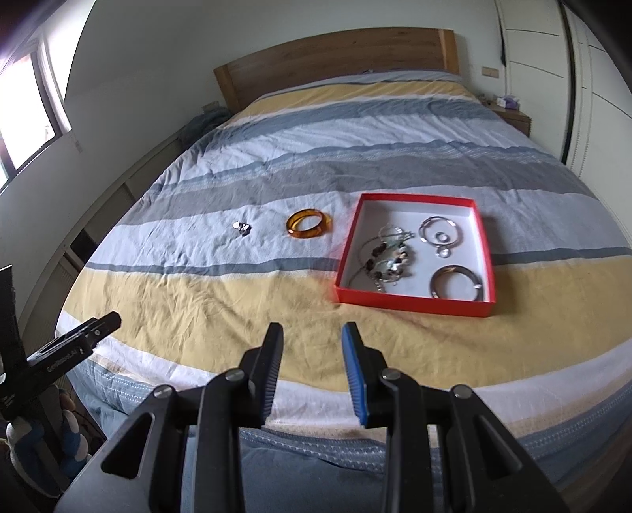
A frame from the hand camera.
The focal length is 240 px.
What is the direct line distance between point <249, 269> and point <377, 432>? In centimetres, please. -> Around 31.6 cm
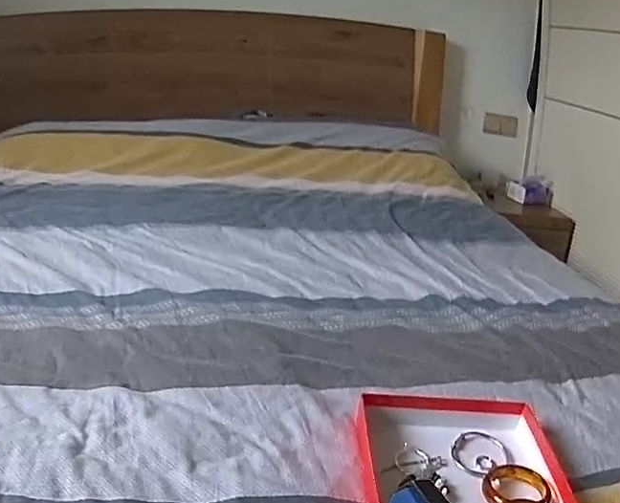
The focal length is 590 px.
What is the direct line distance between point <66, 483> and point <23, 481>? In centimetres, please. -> Around 4.1 cm
